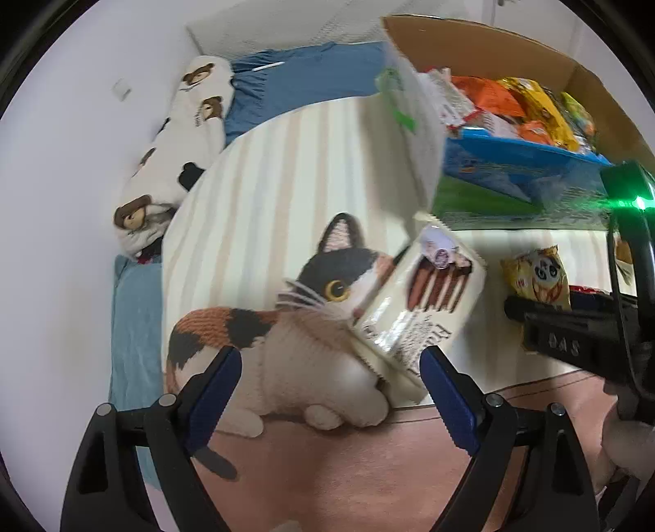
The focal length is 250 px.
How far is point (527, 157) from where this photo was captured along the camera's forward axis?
0.092 metres

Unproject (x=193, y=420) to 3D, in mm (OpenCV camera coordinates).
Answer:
(-43, 45, 63)

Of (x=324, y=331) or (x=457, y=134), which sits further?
(x=324, y=331)

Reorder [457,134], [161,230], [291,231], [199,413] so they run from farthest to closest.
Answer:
[161,230]
[291,231]
[457,134]
[199,413]

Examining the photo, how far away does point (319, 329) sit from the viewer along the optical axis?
0.183 m

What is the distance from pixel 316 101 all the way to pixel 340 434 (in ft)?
3.341

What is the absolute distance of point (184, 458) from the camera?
0.044 m

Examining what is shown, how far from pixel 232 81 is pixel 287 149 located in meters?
1.073

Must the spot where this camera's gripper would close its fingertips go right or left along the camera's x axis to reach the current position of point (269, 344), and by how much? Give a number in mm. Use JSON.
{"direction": "left", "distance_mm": 47}

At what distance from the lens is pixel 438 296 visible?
0.155 m

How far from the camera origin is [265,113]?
818 mm

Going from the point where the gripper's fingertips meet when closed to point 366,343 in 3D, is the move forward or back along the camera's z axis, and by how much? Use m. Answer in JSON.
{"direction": "forward", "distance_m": 0.026}

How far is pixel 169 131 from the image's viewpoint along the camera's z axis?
2.332ft

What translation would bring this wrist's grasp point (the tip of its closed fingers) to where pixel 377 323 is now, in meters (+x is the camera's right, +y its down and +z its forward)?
(0.031, -0.007, 0.025)

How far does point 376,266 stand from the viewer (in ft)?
0.627

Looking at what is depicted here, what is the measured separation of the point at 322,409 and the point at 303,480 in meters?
0.081

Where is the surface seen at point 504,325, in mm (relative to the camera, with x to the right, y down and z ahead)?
(145, 39, 169)

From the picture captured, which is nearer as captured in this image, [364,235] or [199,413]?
[199,413]

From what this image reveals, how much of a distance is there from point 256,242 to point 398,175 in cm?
14.6

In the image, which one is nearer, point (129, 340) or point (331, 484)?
point (331, 484)

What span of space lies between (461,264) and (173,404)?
0.179m

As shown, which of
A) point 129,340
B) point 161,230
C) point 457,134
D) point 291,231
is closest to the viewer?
point 457,134

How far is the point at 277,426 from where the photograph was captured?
18.1 cm

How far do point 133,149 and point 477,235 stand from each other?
106.3cm

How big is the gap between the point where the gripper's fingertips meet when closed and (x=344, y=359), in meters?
0.049

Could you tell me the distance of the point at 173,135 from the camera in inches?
27.65

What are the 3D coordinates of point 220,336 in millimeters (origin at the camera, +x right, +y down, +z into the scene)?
(-98, 52, 208)
